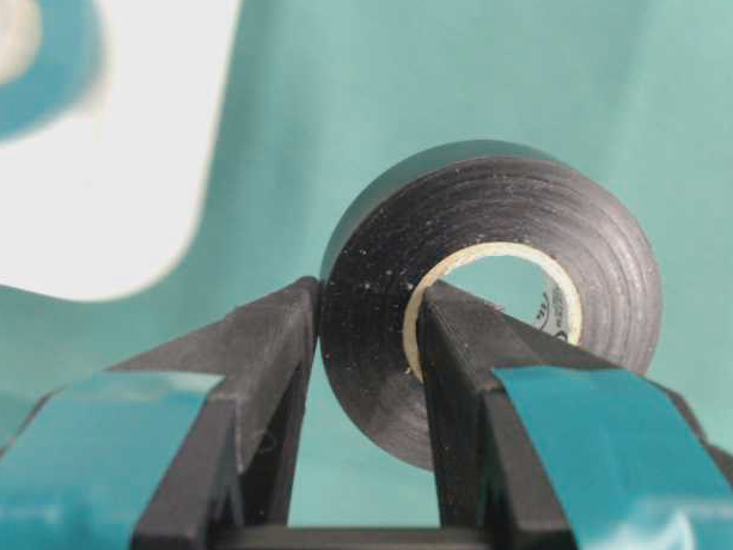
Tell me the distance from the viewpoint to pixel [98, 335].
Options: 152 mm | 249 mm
249 mm
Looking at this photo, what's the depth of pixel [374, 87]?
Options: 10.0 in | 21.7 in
10.0 in
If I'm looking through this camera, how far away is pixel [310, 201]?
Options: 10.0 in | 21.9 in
10.0 in
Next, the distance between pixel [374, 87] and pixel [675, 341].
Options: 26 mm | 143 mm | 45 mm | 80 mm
143 mm
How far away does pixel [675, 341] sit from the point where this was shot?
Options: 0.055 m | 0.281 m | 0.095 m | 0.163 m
0.281 m
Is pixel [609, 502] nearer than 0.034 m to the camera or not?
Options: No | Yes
No
